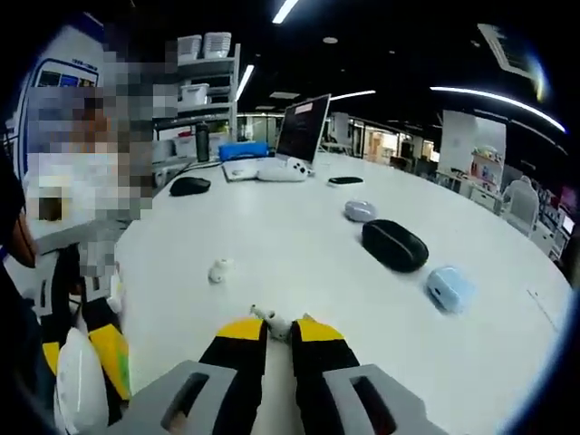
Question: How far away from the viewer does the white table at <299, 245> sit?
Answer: 8.6 in.

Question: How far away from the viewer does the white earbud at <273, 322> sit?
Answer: 4.3 in.

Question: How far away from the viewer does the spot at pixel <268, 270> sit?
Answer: 7.0 in.

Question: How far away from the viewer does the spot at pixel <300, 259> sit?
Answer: 7.6 in.

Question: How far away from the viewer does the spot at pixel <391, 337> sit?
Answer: 4.2 in.

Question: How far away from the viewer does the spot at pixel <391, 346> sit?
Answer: 3.9 in.

